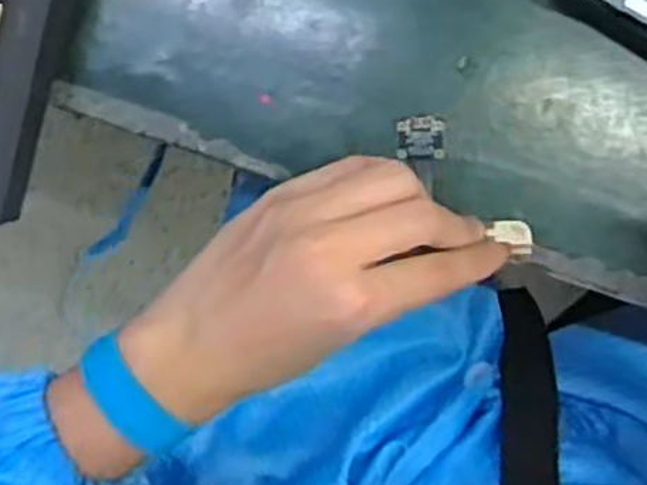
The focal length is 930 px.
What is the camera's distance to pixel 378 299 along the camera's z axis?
0.357 meters

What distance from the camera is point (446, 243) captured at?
38.4 centimetres

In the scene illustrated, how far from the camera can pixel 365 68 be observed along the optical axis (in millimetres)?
420

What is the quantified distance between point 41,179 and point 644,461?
0.793 m

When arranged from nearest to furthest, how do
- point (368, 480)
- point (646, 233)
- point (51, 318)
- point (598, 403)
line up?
point (646, 233), point (368, 480), point (598, 403), point (51, 318)

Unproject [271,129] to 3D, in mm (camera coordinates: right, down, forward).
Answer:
(-24, -51, 422)

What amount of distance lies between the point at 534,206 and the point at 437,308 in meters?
0.129

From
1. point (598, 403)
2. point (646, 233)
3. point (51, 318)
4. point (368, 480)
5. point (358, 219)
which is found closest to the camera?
point (358, 219)

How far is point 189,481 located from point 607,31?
1.136ft

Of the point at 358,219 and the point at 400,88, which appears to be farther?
the point at 400,88

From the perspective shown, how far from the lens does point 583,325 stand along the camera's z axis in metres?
0.583

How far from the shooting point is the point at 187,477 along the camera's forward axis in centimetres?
55.7

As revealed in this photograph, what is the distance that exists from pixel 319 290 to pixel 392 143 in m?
0.095

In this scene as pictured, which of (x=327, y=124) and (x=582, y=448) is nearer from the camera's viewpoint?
(x=327, y=124)

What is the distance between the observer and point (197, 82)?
0.423m

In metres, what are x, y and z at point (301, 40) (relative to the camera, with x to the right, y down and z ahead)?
(-0.010, -0.092, 0.424)

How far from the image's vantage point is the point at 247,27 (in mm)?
425

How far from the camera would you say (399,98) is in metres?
0.416

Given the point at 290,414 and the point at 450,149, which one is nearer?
the point at 450,149

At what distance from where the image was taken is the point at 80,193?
1096 millimetres

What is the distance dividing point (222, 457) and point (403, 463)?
11.1 cm

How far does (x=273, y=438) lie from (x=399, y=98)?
216mm

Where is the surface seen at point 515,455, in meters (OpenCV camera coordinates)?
(0.103, 0.114, 0.500)
